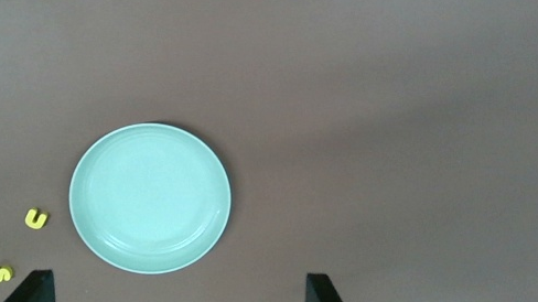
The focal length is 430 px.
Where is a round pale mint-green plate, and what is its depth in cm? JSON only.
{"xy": [149, 189], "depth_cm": 54.6}
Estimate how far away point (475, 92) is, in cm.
54.1
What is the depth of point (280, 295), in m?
0.592
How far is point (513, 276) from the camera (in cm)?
60.2
